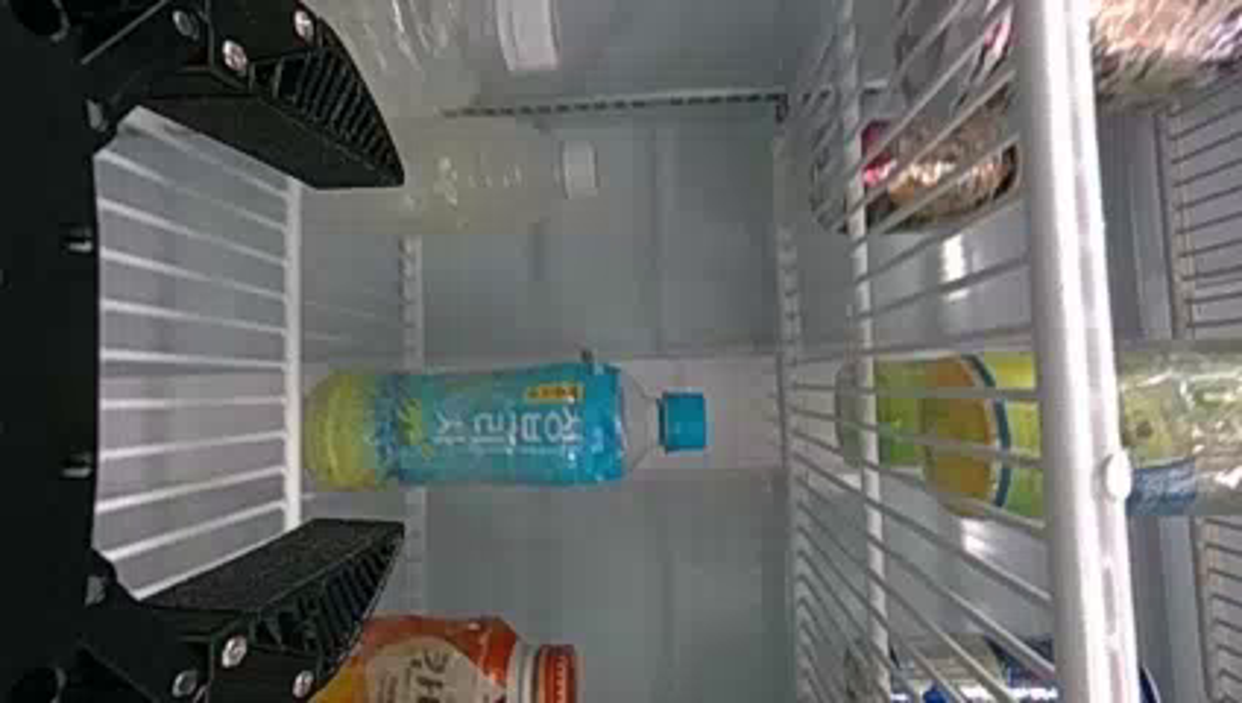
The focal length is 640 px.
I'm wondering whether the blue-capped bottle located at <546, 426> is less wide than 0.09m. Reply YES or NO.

YES

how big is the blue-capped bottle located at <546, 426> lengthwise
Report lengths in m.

0.201m

